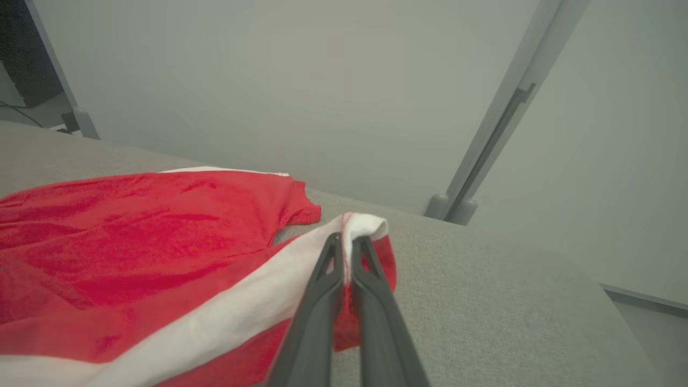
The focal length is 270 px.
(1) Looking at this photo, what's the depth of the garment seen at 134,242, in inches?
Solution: Somewhere near 8.5in.
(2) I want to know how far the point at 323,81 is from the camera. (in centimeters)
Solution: It's 44.9cm away.
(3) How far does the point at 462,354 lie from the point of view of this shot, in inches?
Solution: 8.2in.
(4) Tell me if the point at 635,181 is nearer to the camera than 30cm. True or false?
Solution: false
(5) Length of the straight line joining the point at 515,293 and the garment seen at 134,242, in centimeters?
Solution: Somewhere around 35.8cm.
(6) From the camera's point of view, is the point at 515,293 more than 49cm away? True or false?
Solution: false
